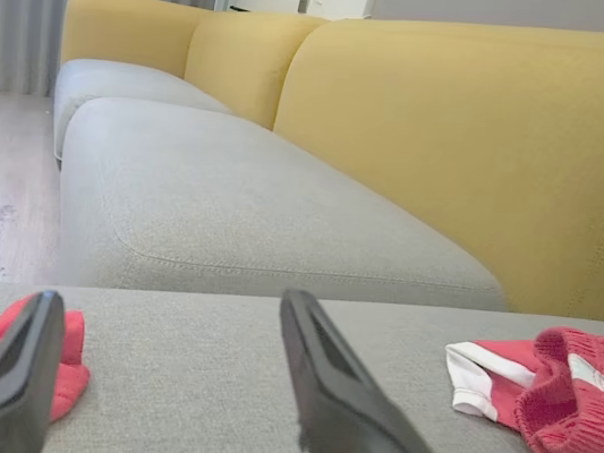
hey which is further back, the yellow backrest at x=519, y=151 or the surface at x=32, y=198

surface at x=32, y=198

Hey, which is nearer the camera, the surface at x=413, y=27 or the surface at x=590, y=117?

surface at x=590, y=117

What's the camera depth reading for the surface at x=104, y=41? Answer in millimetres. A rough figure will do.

2532

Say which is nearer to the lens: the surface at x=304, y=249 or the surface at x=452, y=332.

surface at x=452, y=332

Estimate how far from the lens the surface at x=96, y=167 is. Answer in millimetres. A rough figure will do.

877

